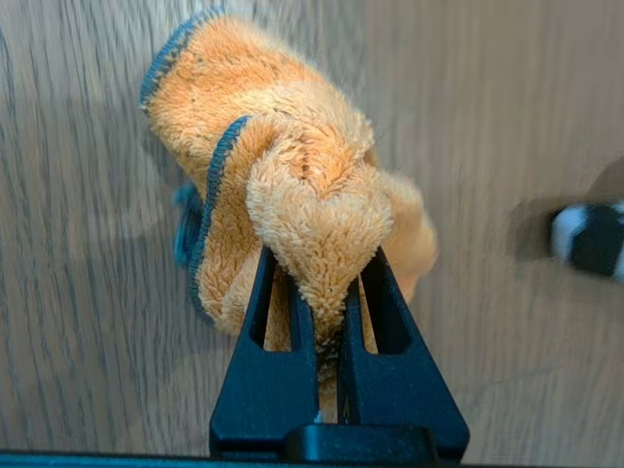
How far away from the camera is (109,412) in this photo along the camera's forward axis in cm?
18.8

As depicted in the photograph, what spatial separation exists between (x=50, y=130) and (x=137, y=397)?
126 millimetres

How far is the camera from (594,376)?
31.3cm

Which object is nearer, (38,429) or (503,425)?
(38,429)

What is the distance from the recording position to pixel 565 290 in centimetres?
28.6

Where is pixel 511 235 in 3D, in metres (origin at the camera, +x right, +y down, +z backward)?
(0.118, 0.001, -0.258)

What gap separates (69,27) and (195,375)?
0.162m

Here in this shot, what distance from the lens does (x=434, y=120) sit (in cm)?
22.5

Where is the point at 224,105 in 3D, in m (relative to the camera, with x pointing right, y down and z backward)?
(-0.034, -0.048, -0.156)

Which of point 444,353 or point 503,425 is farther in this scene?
point 503,425

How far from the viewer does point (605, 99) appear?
267 millimetres

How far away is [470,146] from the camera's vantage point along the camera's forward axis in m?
0.236

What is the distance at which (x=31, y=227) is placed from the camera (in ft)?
0.539

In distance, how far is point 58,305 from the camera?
0.568ft

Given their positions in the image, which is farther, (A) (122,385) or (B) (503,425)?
(B) (503,425)

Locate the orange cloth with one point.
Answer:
[283,187]

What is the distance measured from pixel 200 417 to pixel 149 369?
37mm

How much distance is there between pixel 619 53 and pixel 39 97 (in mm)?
319
